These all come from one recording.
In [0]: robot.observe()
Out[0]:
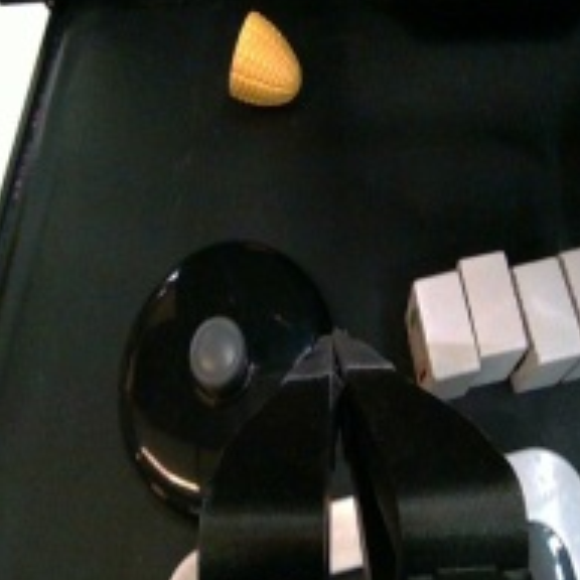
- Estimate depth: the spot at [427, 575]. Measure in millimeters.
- approx. 70 mm
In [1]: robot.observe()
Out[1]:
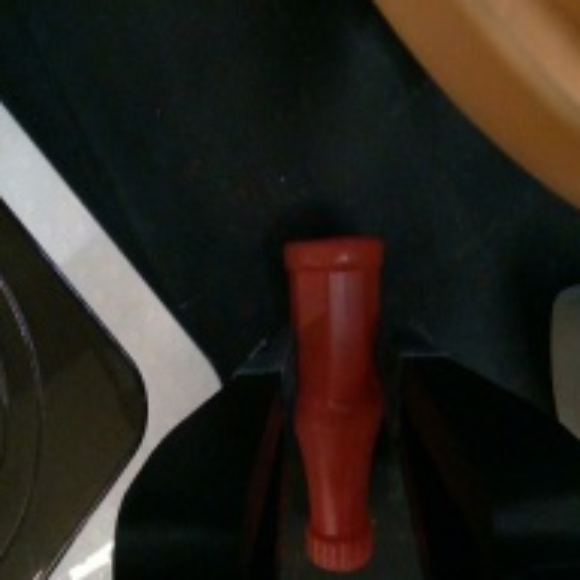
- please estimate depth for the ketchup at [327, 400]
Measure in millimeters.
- approx. 129 mm
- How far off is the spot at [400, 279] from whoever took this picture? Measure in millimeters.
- approx. 140 mm
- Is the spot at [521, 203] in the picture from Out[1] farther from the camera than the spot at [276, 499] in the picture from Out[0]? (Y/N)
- Y
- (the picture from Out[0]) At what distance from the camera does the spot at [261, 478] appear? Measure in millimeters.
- approx. 78 mm
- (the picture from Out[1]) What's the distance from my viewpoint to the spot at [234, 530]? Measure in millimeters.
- approx. 71 mm
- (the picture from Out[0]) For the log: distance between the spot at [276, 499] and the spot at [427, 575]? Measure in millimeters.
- approx. 24 mm
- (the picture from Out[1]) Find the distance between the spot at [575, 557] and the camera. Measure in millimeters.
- approx. 69 mm
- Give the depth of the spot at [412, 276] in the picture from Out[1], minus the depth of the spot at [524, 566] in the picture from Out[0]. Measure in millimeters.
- 70 mm
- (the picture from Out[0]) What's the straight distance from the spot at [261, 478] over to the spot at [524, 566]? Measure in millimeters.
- approx. 42 mm
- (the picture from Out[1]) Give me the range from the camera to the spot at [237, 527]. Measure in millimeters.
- approx. 71 mm
